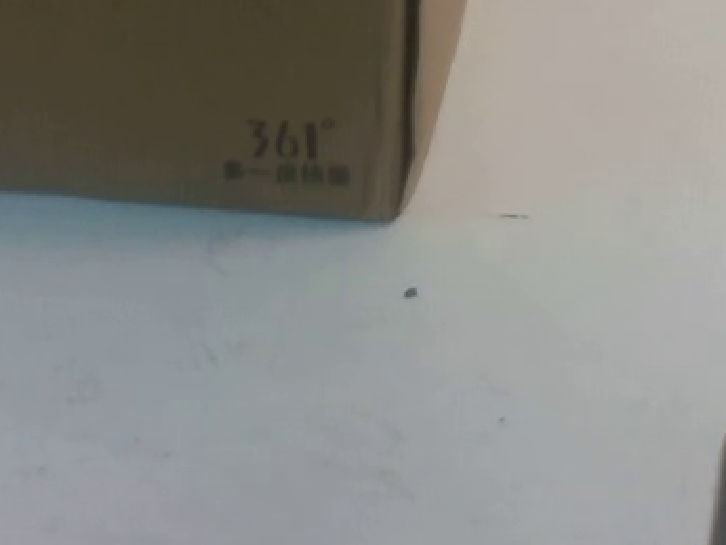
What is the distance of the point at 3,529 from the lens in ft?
0.994

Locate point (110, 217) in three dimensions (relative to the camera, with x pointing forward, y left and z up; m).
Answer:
(0.396, 0.080, 0.017)

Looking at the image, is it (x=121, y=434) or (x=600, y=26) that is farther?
(x=600, y=26)

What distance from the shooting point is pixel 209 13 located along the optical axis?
1.133 feet

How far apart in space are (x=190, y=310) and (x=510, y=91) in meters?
0.154

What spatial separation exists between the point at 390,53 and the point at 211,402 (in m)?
0.107

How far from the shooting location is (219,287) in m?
0.371

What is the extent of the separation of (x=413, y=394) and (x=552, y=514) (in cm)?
5.1

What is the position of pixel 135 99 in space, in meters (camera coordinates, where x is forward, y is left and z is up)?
(0.370, 0.067, 0.051)

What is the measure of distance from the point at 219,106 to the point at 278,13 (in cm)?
3.8

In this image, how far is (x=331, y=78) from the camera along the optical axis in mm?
355

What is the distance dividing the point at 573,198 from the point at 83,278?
15.5cm

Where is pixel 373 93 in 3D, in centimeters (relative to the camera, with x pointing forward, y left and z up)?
(35.7, -0.3, 5.1)

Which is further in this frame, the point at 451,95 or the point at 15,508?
the point at 451,95

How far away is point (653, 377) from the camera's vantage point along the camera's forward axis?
34.4 cm

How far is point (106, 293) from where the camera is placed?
1.210 ft

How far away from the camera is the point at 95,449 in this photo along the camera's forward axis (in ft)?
1.059

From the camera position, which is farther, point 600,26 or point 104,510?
point 600,26

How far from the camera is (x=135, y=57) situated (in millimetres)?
359

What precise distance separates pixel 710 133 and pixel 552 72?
62mm

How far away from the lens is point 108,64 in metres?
0.362
